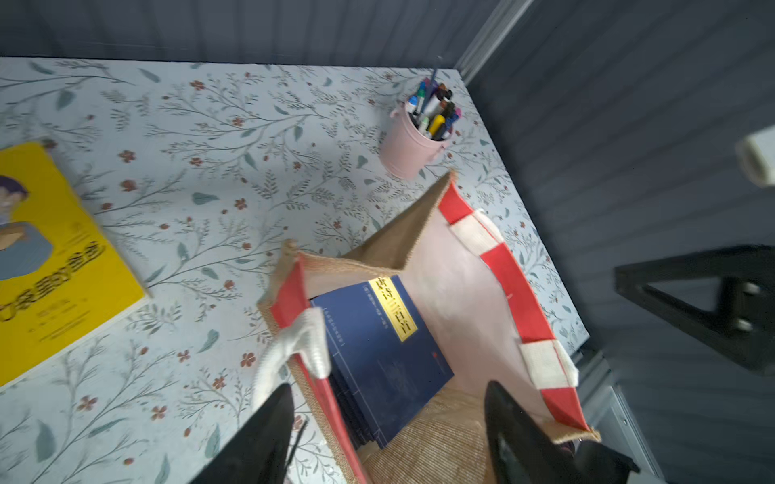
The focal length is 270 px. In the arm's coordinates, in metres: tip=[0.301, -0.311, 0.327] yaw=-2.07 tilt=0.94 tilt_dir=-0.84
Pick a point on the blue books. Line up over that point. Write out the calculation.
Blue books: at (378, 334)
Going straight down, the gripper lands at: (288, 372)
Offset right in the picture ≈ 0.093 m
Offset up in the picture ≈ 0.040 m
Picture right, in the arm's axes = (cos(yaw), sin(yaw)) = (cos(-2.07), sin(-2.07)) = (-0.479, -0.878)
Picture up, in the arm's axes = (-sin(yaw), cos(yaw)) = (0.878, -0.479)
Move = offset right * picture right + offset up * picture up = 0.093 * (-0.479, -0.878) + 0.040 * (0.878, -0.479) = (-0.009, -0.101) m
New position = tip + move = (0.301, -0.311) + (-0.009, -0.101) = (0.292, -0.412) m
Length of the move = sqrt((-0.009)^2 + (-0.101)^2) = 0.101 m
Already lined up (within 0.02 m)? 0.101 >= 0.02, so no
